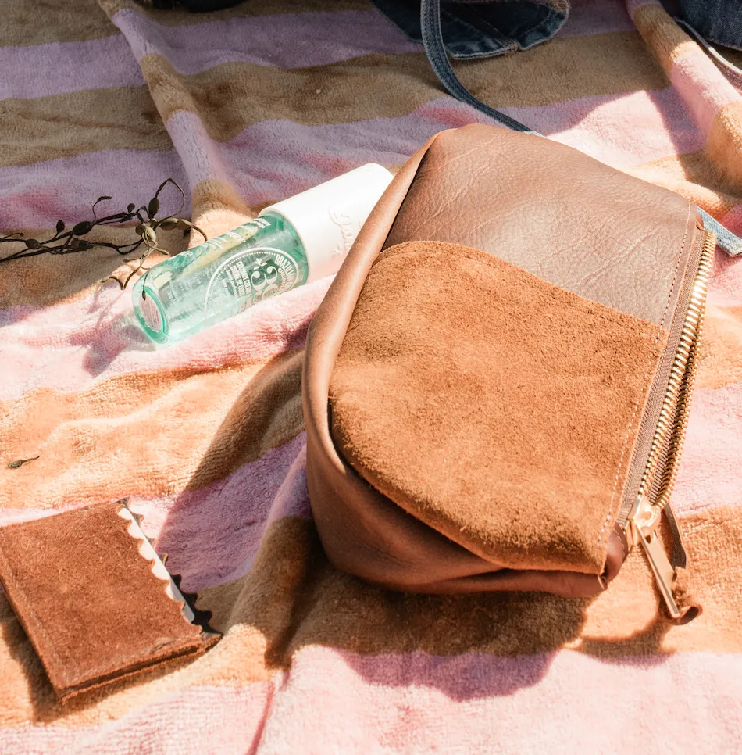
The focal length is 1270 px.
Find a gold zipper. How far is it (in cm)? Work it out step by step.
Pixel: (671, 437)
Edges: (671, 615), (705, 234)
Span in the image = sqrt((705 - 671)^2 + (615 - 234)^2) = 383 px
True span: about 14.9 cm
Distance = focal length * true span / span in the image = 1270 * 14.9 / 383 = 49.4 cm
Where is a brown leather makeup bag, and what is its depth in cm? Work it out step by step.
Pixel: (506, 372)
Edges: (459, 591), (557, 145)
Span in the image = sqrt((557 - 459)^2 + (591 - 145)^2) = 457 px
True span: about 17.2 cm
Distance = focal length * true span / span in the image = 1270 * 17.2 / 457 = 47.8 cm
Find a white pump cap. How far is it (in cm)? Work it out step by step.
Pixel: (333, 216)
Edges: (304, 247), (377, 166)
Span in the image = sqrt((377 - 304)^2 + (247 - 166)^2) = 109 px
True span: about 5.5 cm
Distance = focal length * true span / span in the image = 1270 * 5.5 / 109 = 64.1 cm
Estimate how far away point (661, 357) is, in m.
0.484
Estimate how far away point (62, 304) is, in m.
0.672
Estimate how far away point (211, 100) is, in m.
0.823
